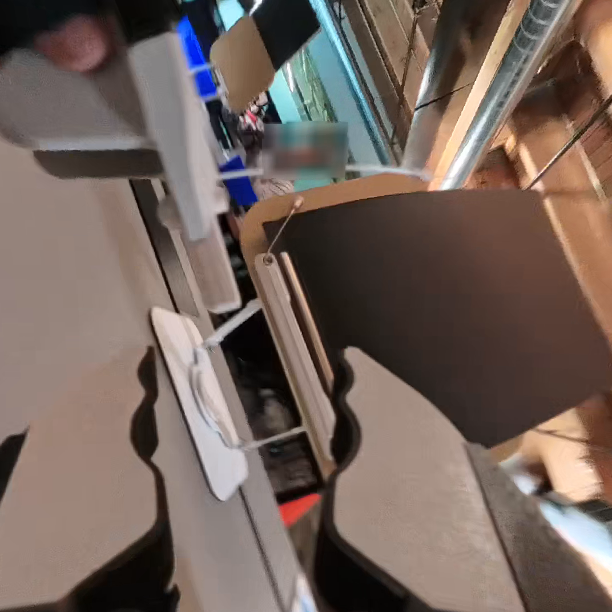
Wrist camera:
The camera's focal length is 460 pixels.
**Question:** How far is the point at (40, 452) from me, looking through this camera in centimeters? Digits only.
**Answer:** 7.8

**Question:** Let me know whether the dark board at (441, 301) is farther from the camera than 100 cm. Answer yes or no.
**Answer:** no

**Question:** Not the pixel distance, the real one: how far is the dark board at (441, 301) from the point at (422, 523) in centimeters? Digits only.
**Answer:** 46.8

**Question:** distance from camera to the point at (311, 317) in centimeters? Digits only.
**Answer:** 45.8

**Question:** Estimate how far from the lens the point at (23, 141) is. Measure in centimeters. Digits only.
**Answer:** 13.0

**Question:** How far away does the point at (3, 116) sit from the point where this was shot in centimeters? Digits only.
**Answer:** 12.8

**Question:** The point at (189, 552) is further than the point at (27, 529) by how much in centimeters? Digits only.
**Answer:** 28.0

**Question:** The point at (422, 523) — depth in centimeters? Digits only.
**Answer:** 7.4

